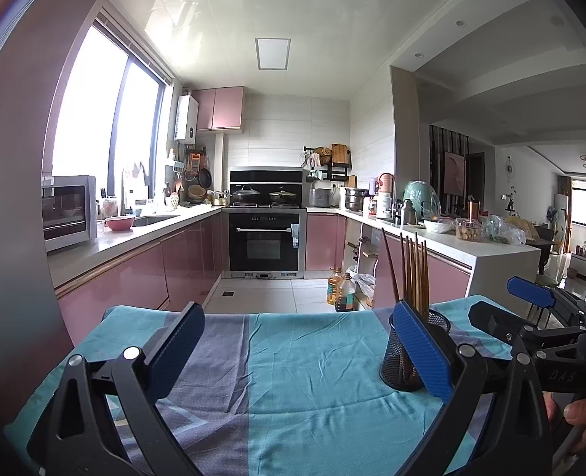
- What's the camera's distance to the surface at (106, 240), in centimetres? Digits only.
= 69.1
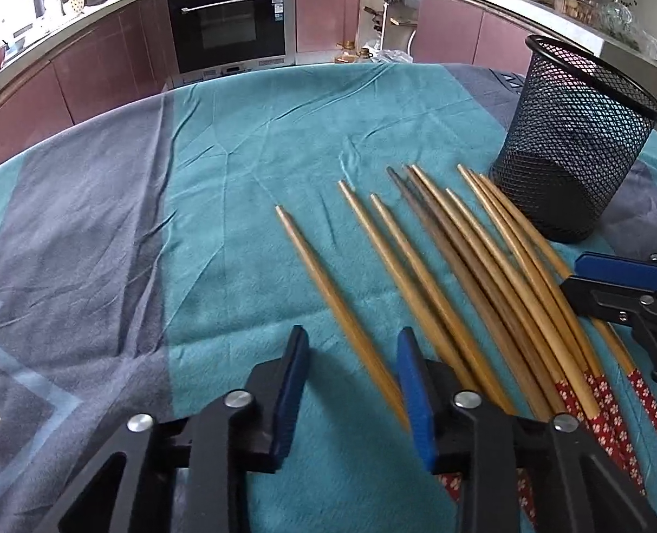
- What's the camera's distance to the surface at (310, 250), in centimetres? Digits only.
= 15.5
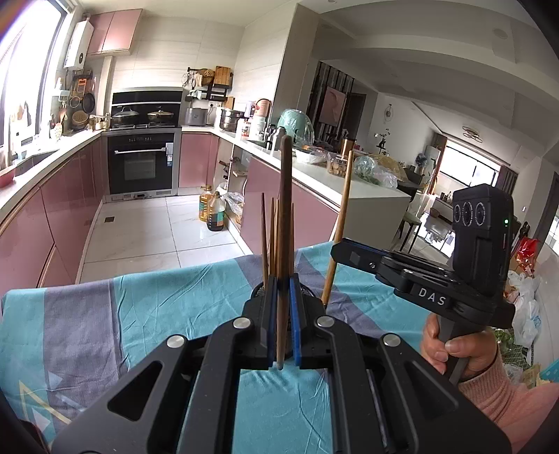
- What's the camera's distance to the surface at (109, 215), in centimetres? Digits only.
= 159.9
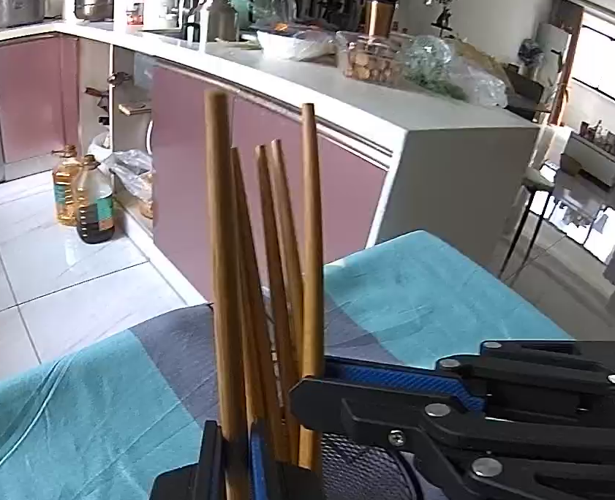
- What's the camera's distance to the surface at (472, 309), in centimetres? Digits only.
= 42.6
